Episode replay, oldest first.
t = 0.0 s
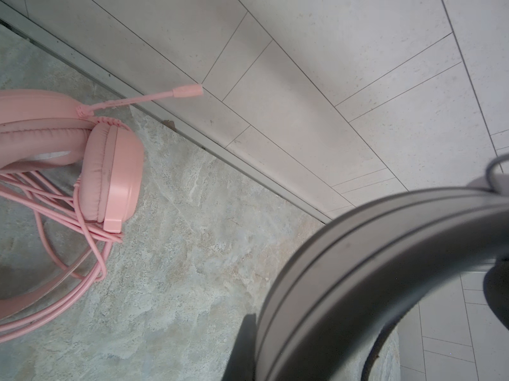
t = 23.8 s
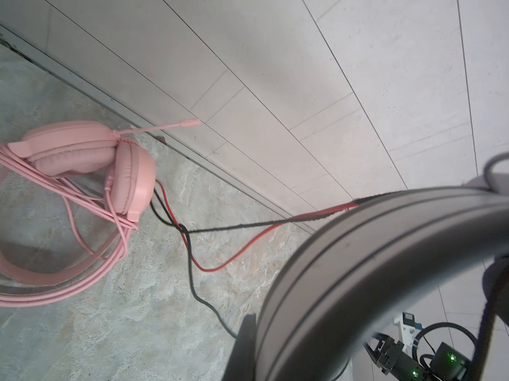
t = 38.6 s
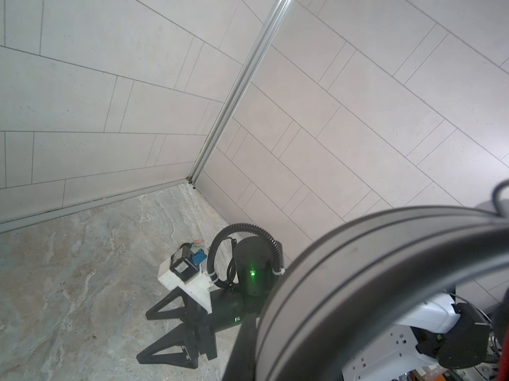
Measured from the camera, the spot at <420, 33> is 22.2 in away.
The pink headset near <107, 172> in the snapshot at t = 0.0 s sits 7.9 in from the camera.
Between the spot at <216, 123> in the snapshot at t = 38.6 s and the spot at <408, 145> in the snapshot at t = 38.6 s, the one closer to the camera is the spot at <408, 145> in the snapshot at t = 38.6 s.
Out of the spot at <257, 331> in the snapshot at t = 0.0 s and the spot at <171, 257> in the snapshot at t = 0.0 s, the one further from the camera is the spot at <171, 257> in the snapshot at t = 0.0 s.
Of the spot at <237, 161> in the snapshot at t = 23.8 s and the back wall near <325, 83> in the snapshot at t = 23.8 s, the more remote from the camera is the spot at <237, 161> in the snapshot at t = 23.8 s.
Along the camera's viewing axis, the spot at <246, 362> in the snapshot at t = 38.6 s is 2.5 in out.
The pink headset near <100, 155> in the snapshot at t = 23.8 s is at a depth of 10.8 in.
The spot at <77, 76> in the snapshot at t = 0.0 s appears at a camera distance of 11.6 in.
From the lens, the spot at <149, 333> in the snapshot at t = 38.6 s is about 17.3 in away.
